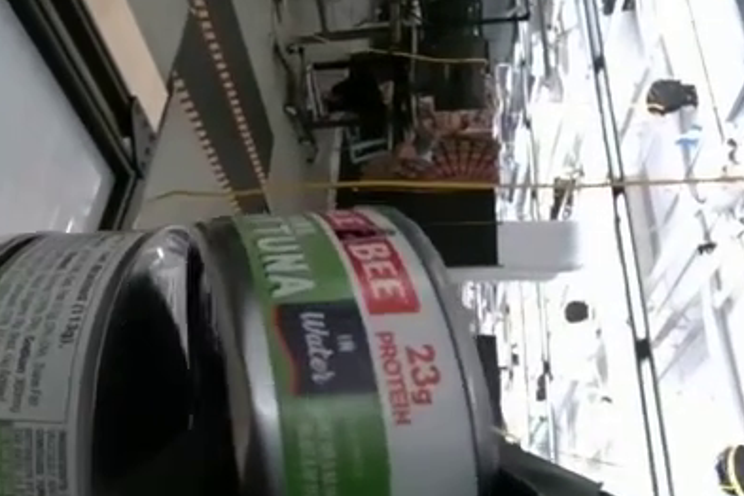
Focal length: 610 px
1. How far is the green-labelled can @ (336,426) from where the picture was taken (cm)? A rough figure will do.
8 cm.
